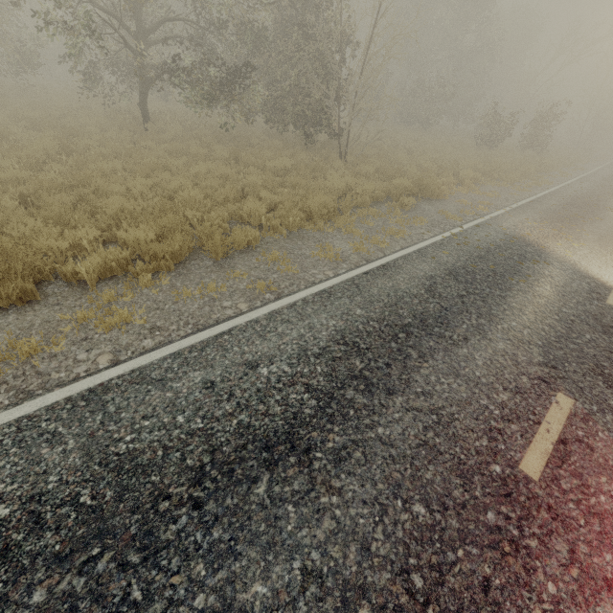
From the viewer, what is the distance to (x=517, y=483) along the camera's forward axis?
2.90 metres

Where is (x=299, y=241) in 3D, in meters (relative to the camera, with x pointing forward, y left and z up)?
(7.17, 0.17, 1.51)

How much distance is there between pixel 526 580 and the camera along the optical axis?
231cm

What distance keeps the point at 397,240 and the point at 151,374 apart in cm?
642

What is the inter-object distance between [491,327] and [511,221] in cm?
656

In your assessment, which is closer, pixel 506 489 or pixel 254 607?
pixel 254 607

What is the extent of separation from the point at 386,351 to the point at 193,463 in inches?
105

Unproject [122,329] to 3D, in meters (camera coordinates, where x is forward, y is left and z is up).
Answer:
(4.29, 2.58, -0.33)

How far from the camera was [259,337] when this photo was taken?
13.8ft

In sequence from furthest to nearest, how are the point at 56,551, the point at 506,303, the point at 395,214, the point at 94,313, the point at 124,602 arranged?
the point at 395,214, the point at 506,303, the point at 94,313, the point at 56,551, the point at 124,602

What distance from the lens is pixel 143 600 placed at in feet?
6.60

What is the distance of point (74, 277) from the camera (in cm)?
491

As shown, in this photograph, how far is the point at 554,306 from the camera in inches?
220

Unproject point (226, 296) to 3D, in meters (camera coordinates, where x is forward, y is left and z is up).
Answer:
(5.17, 1.35, 0.17)

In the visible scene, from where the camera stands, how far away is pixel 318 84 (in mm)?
14008

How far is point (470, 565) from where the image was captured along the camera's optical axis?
2346 millimetres

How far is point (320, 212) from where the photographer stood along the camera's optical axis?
822 centimetres

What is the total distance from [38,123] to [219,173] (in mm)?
9303

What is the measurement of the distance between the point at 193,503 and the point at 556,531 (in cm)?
307

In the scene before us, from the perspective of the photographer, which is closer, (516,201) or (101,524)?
(101,524)

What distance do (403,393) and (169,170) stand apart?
33.7 ft

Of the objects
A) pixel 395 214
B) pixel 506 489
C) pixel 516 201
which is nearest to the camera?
pixel 506 489

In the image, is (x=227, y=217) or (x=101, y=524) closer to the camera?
(x=101, y=524)
